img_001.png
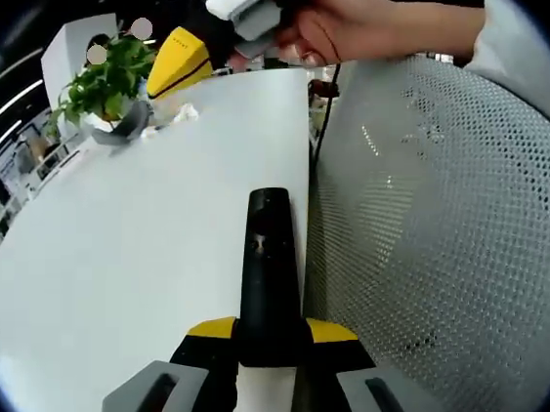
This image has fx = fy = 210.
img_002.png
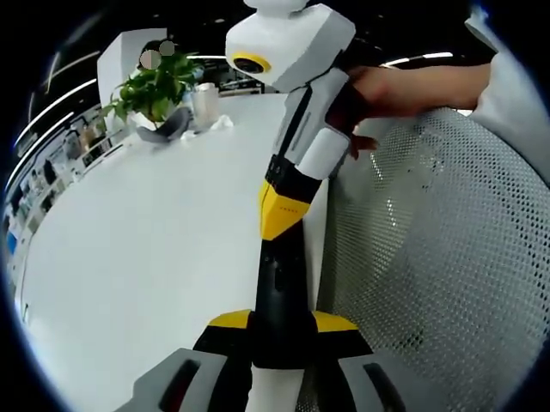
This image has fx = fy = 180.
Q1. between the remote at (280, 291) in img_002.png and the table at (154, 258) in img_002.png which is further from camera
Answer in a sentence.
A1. Comparing the remote at (280, 291) in img_002.png with the table at (154, 258) in img_002.png, the object at greater depth is the table.

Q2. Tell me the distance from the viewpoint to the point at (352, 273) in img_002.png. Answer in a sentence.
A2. The point at (352, 273) in img_002.png is at a depth of 6.2 inches.

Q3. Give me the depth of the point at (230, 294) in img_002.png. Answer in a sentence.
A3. The camera sees the point at (230, 294) in img_002.png at a depth of 5.2 inches.

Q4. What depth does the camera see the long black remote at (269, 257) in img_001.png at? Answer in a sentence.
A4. The long black remote at (269, 257) in img_001.png sits 4.8 inches from the camera.

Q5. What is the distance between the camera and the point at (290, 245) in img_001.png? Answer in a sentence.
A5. The estimated depth of the point at (290, 245) in img_001.png from the camera is 5.2 inches.

